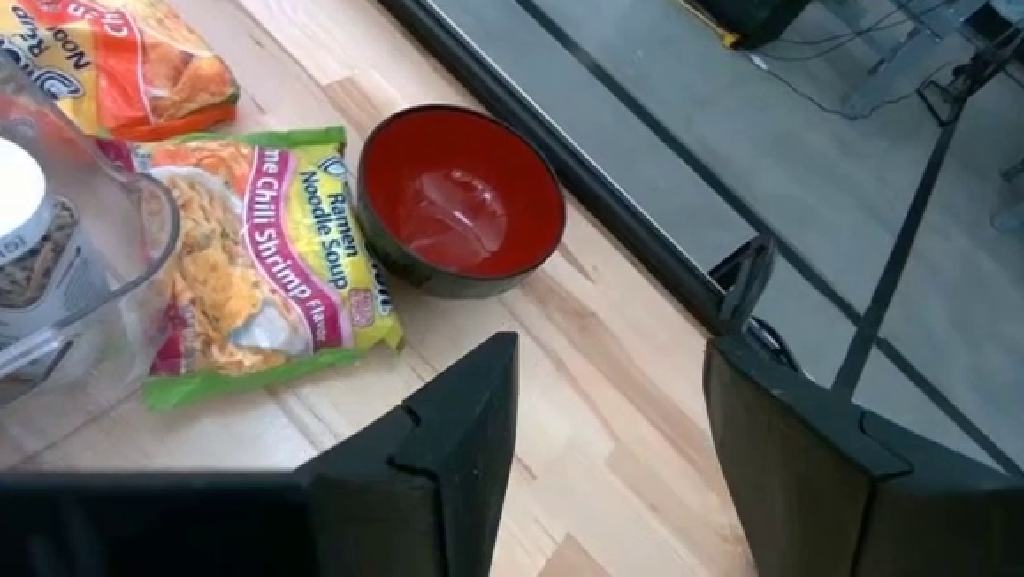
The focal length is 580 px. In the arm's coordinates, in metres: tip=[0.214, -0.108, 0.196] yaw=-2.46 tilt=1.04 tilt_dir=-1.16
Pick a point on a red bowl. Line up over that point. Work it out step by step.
Red bowl: pixel (458, 202)
Going straight down, the gripper lands at: (396, 543)
Error right in the image ≈ -0.001 m
Error up in the image ≈ 0.175 m
Image right, in the arm's axes = (cos(yaw), sin(yaw)) = (cos(-2.46), sin(-2.46)) = (-0.777, -0.630)
Image up, in the arm's axes = (-sin(yaw), cos(yaw)) = (0.630, -0.777)
Move = error right * image right + error up * image up = -0.001 * (-0.777, -0.630) + 0.175 * (0.630, -0.777) = (0.111, -0.135) m
Goal = tip + move = (0.214, -0.108) + (0.111, -0.135) = (0.325, -0.243) m
Length of the move = sqrt(0.111^2 + (-0.135)^2) = 0.175 m
Lined up to begin with (within 0.02 m)? 0.175 >= 0.02, so no
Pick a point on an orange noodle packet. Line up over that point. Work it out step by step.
Orange noodle packet: pixel (117, 46)
Going straight down, the gripper lands at: (396, 543)
Error right in the image ≈ -0.189 m
Error up in the image ≈ 0.214 m
Image right, in the arm's axes = (cos(yaw), sin(yaw)) = (cos(-2.46), sin(-2.46)) = (-0.777, -0.630)
Image up, in the arm's axes = (-sin(yaw), cos(yaw)) = (0.630, -0.777)
Move = error right * image right + error up * image up = -0.189 * (-0.777, -0.630) + 0.214 * (0.630, -0.777) = (0.282, -0.047) m
Goal = tip + move = (0.214, -0.108) + (0.282, -0.047) = (0.496, -0.155) m
Length of the move = sqrt(0.282^2 + (-0.047)^2) = 0.286 m
Lined up to begin with (within 0.02 m)? 0.286 >= 0.02, so no
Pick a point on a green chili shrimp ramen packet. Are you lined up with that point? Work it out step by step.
Green chili shrimp ramen packet: pixel (260, 259)
Going straight down, the gripper lands at: (396, 543)
Error right in the image ≈ -0.090 m
Error up in the image ≈ 0.111 m
Image right, in the arm's axes = (cos(yaw), sin(yaw)) = (cos(-2.46), sin(-2.46)) = (-0.777, -0.630)
Image up, in the arm's axes = (-sin(yaw), cos(yaw)) = (0.630, -0.777)
Move = error right * image right + error up * image up = -0.090 * (-0.777, -0.630) + 0.111 * (0.630, -0.777) = (0.140, -0.030) m
Goal = tip + move = (0.214, -0.108) + (0.140, -0.030) = (0.354, -0.138) m
Length of the move = sqrt(0.140^2 + (-0.030)^2) = 0.143 m
Lined up (within 0.02 m)? 0.143 >= 0.02, so no
